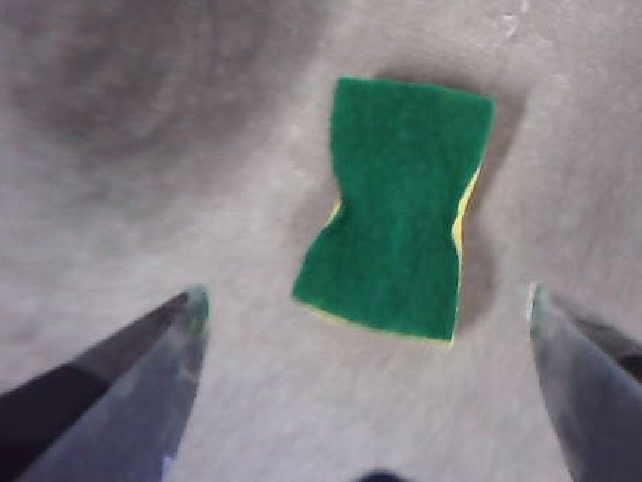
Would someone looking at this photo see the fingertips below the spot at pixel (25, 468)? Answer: No
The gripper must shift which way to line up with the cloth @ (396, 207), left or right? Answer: Right
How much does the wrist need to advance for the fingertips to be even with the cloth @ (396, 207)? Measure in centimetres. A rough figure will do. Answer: 12 centimetres
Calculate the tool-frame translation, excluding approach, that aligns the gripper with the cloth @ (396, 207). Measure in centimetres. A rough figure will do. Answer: Right by 1 centimetre / down by 3 centimetres
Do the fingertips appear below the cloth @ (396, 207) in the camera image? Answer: Yes
